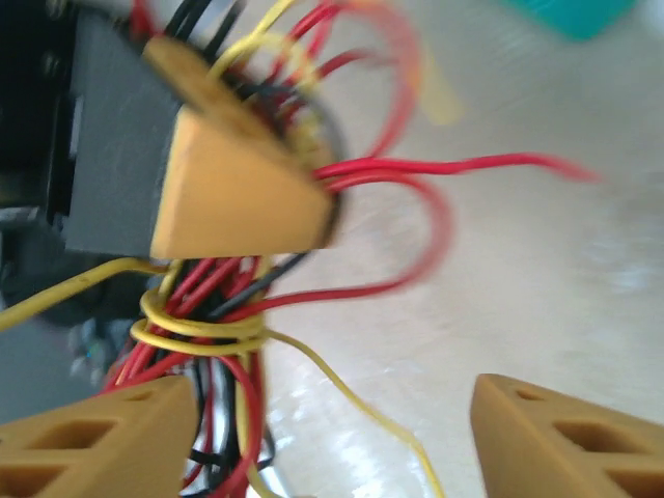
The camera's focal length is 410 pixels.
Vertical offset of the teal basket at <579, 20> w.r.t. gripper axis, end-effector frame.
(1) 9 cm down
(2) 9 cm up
2
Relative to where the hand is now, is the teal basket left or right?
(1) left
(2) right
2
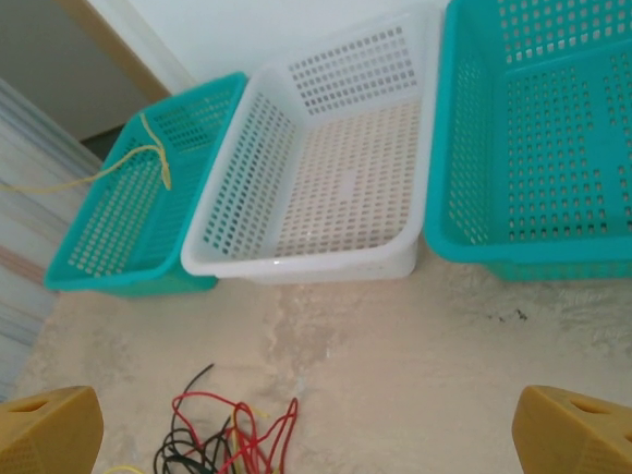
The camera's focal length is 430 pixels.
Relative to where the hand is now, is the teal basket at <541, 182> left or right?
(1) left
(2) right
2
